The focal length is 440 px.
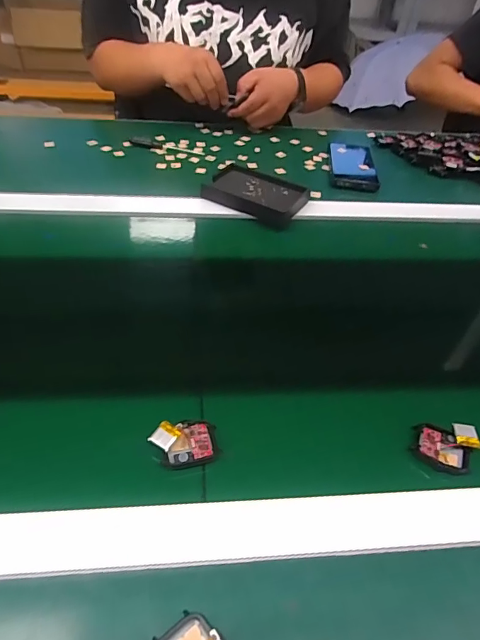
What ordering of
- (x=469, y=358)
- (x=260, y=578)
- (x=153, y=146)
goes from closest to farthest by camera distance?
(x=260, y=578)
(x=153, y=146)
(x=469, y=358)

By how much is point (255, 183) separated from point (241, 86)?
0.289 meters

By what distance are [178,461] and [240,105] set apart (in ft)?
2.288

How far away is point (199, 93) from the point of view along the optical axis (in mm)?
784

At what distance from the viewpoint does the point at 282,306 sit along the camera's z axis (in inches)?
29.80

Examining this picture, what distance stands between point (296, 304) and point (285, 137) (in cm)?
34.2

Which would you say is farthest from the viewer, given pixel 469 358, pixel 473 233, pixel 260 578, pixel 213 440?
pixel 469 358

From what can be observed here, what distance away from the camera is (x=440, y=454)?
36.9 centimetres

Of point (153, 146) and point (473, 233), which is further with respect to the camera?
point (153, 146)

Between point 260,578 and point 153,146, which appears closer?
point 260,578

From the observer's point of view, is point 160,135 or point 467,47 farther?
point 467,47

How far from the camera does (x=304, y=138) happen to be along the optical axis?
856mm

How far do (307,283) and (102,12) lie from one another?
2.285 feet

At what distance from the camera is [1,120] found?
795 millimetres

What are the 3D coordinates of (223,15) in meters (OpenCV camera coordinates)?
(-0.032, -0.580, 0.832)

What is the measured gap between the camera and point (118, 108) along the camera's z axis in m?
1.022

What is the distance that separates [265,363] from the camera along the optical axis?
757mm

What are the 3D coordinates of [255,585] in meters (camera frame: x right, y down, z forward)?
(0.018, 0.307, 0.504)

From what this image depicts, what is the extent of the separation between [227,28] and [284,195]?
43.7 cm

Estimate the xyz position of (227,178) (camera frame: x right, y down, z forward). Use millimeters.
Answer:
(-19, -212, 656)

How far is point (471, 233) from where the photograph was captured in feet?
1.982

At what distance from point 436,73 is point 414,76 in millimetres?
57

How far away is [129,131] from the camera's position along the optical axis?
0.782 meters
